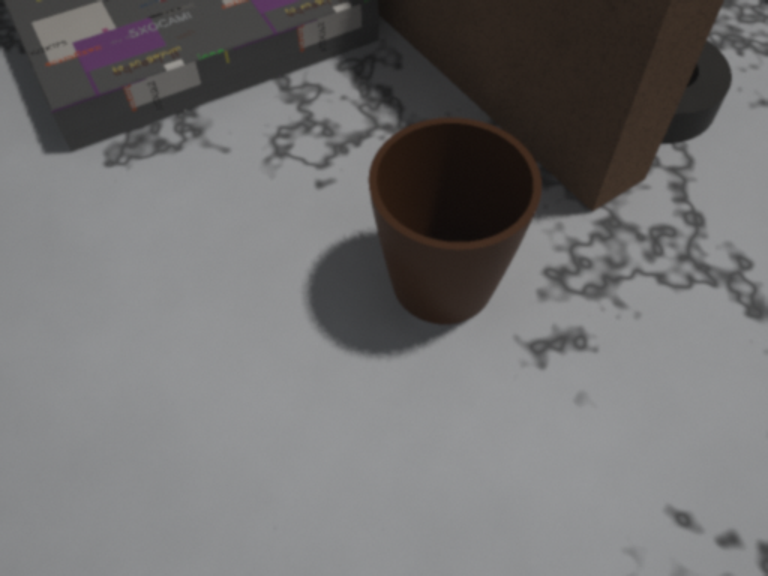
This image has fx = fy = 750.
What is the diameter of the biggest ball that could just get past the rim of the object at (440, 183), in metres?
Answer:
0.053 m
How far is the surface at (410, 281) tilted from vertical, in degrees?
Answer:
8°
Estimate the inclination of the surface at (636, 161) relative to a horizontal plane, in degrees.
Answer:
90°
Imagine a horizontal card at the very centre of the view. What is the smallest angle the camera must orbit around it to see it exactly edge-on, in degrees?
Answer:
57°
